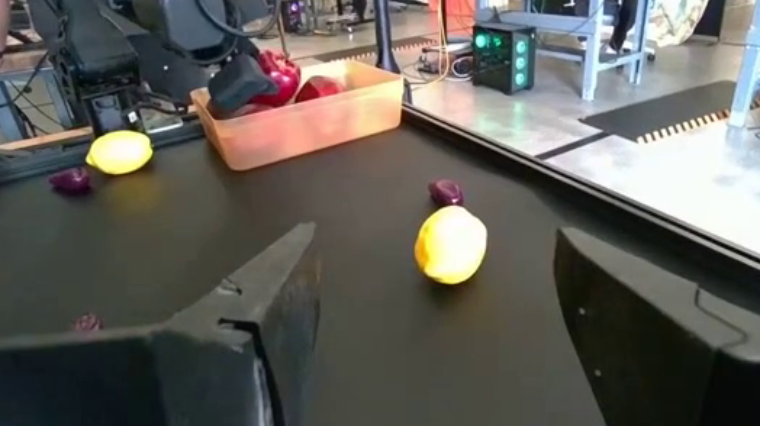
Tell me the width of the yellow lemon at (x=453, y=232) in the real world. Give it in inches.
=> 1.9 inches
